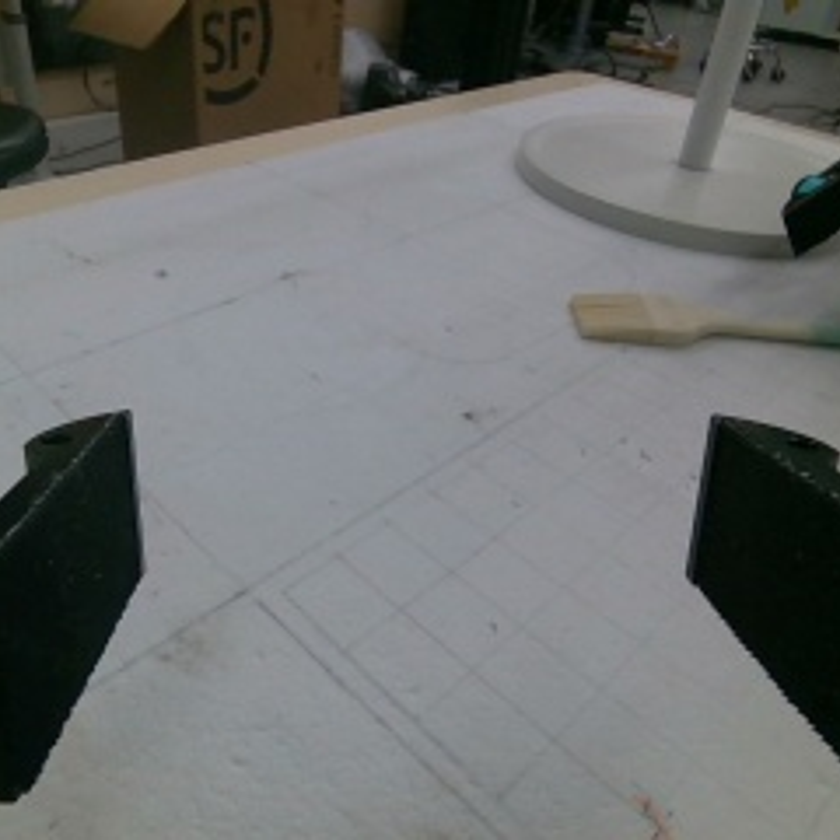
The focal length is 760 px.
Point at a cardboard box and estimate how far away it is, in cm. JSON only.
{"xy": [225, 61], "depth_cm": 166.1}
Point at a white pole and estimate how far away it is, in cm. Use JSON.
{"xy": [726, 47], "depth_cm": 42.0}
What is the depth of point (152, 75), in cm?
169.5
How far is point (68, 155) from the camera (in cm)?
224.0
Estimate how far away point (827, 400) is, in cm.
28.5
